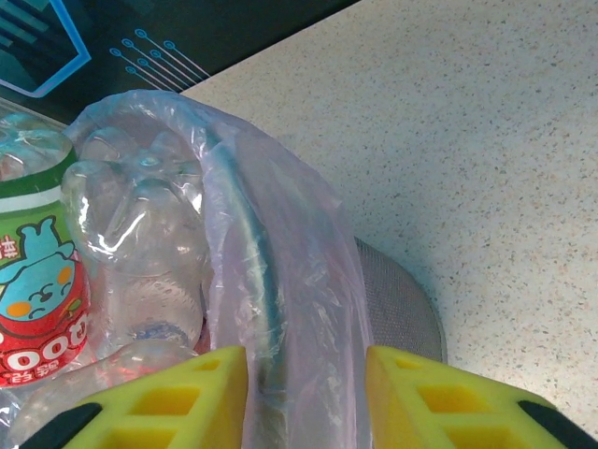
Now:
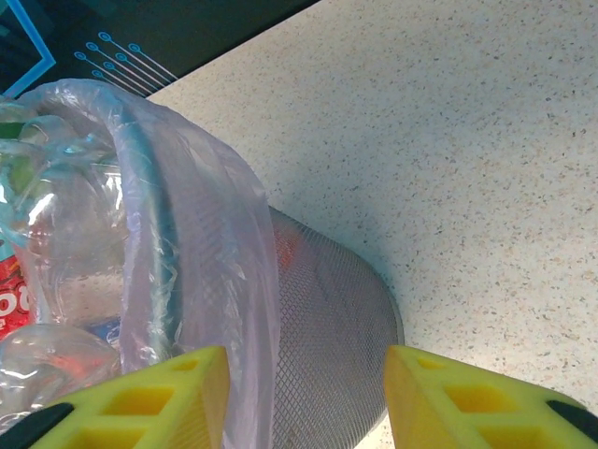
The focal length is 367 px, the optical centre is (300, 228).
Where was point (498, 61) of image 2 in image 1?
[556, 68]
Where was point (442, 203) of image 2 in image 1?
[490, 215]
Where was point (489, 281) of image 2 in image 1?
[540, 298]
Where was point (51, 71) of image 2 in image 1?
[86, 66]
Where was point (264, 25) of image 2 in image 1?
[302, 24]
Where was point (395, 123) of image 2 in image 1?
[441, 130]
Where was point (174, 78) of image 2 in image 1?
[206, 75]
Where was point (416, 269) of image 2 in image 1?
[461, 282]
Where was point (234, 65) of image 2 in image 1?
[268, 63]
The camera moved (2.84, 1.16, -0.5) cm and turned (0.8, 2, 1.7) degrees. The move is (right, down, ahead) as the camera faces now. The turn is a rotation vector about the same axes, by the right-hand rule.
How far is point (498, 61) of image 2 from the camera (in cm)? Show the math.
Match in image 1: (556, 68)
Lens distortion: small
With the camera's turn undone = (556, 68) rotated by (-0.8, -2, -1.7) degrees = (531, 71)
Parallax in x = 531 − 498 = 33 px
Pixels from centre = 531 − 300 = 231 px
Depth = (focal length × move right − pixels from centre × move ahead) / parallax = (367 × 2.84 − 231 × (-0.5)) / 33 = (1042.28 − (-115.5)) / 33 = 1157.78 / 33 = 35.1 cm
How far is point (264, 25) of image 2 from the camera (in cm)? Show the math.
Match in image 1: (302, 24)
Lens distortion: small
With the camera's turn undone = (302, 24) rotated by (-0.8, -2, -1.7) degrees = (283, 31)
Parallax in x = 283 − 264 = 19 px
Pixels from centre = 283 − 300 = -17 px
Depth = (focal length × move right − pixels from centre × move ahead) / parallax = (367 × 2.84 − (-17) × (-0.5)) / 19 = (1042.28 − 8.5) / 19 = 1033.78 / 19 = 54.4 cm
